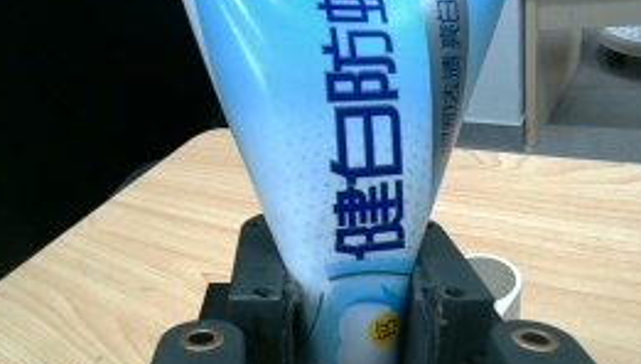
(1) Depth comparison between the point at 615,82 and the point at 418,308: which is farther?
Solution: The point at 615,82
(2) From where the camera stands, is the blue-and-white toothpaste tube near 349,111 or the point at 47,254 closer?
Solution: The blue-and-white toothpaste tube near 349,111
(3) Give me the range from the camera to the point at 453,70.
Solution: ~7.9 cm
(4) Which one is farther, camera-wise: the point at 136,62 or the point at 585,323?
Solution: The point at 136,62
(5) In the actual world, the blue-and-white toothpaste tube near 349,111 is how far from the point at 47,254?
Solution: ~39.5 cm
